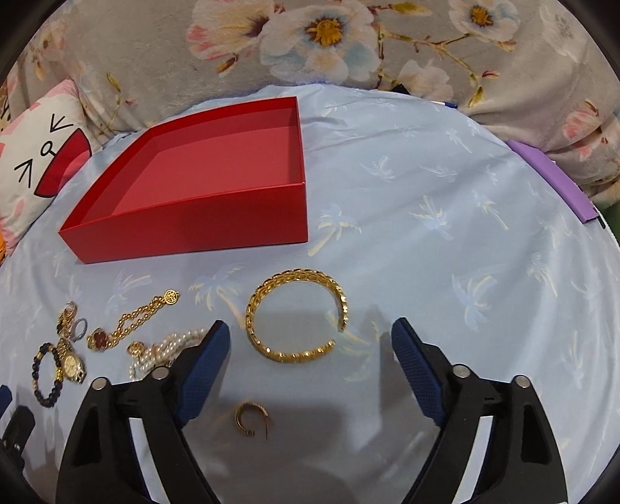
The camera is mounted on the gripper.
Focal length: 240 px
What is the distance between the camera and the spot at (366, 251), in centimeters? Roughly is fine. 16
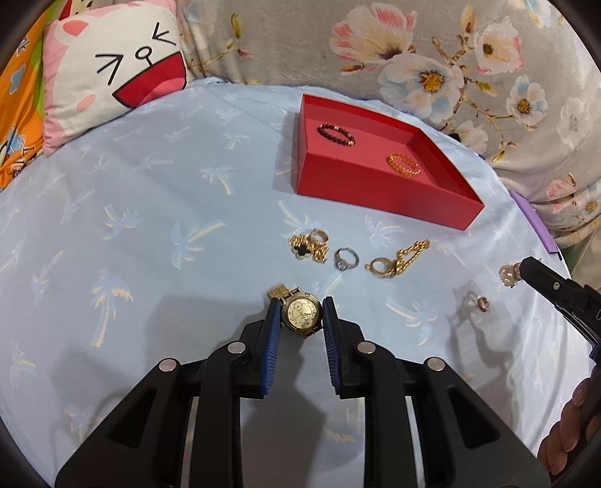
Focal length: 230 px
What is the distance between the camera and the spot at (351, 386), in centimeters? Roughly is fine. 6
